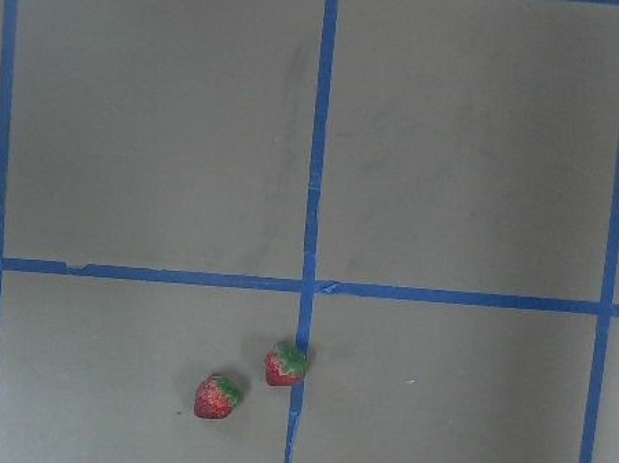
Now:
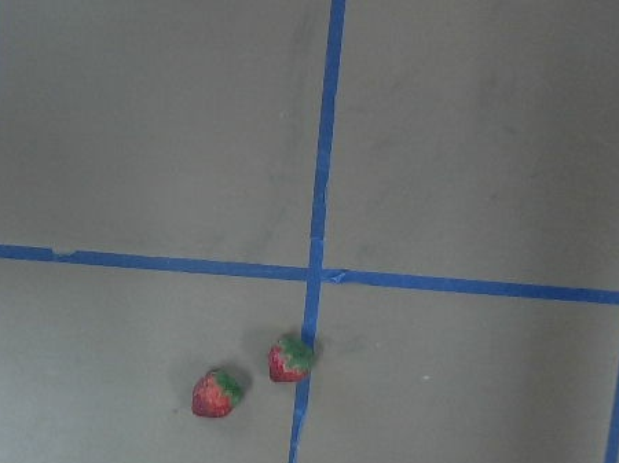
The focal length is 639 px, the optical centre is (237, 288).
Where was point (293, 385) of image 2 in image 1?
[288, 388]
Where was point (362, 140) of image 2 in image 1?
[351, 163]
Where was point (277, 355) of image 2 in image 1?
[273, 360]
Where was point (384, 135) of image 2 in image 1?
[371, 158]
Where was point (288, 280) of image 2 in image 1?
[283, 292]
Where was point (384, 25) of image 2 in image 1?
[370, 58]
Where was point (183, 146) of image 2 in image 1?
[186, 168]
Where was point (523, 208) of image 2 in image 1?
[499, 224]
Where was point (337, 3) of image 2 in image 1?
[327, 38]
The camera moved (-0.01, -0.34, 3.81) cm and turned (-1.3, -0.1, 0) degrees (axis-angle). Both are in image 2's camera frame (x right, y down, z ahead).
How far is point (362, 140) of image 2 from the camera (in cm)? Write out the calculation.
Match in image 1: (351, 163)
Lens distortion: small
Corrected for the turn = (351, 163) rotated by (1.3, 0.1, 0) degrees = (353, 148)
Disparity in x = 353 - 362 = -9 px, too small to triangulate
Depth by eye ~ 45.6 cm
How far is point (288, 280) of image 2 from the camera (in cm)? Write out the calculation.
Match in image 1: (283, 292)
Lens distortion: small
Corrected for the turn = (283, 292) rotated by (1.3, 0.1, 0) degrees = (284, 278)
Disparity in x = 284 - 288 = -4 px, too small to triangulate
Depth by eye ~ 46.7 cm
